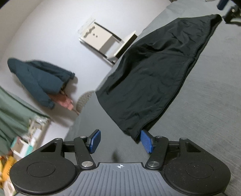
checking depth order, the surface at (56, 62) or the black garment at (157, 72) nearer the camera? Tell me briefly.
Answer: The black garment at (157, 72) is nearer the lens.
what's the gap in depth from the grey bed sheet at (210, 105) to the surface at (76, 85)
Give it in inches. Tell me briefly.
Answer: Something like 55.3 inches.
Guess how far the dark teal jacket at (39, 78) is from the lens. Give it in inches. Tell me briefly.
Answer: Roughly 38.3 inches.
Which is the closer of the two, the surface at (182, 73) or the surface at (193, 89)? Tell me briefly.
Answer: The surface at (193, 89) is nearer the lens.
How far from the camera would you say the surface at (144, 13) is? Give it in inches. Tell me briefly.
Answer: Estimated at 55.9 inches.
Assess if the surface at (32, 61) is at a larger distance from the camera than the surface at (119, 28). (Y/N)
Answer: N.
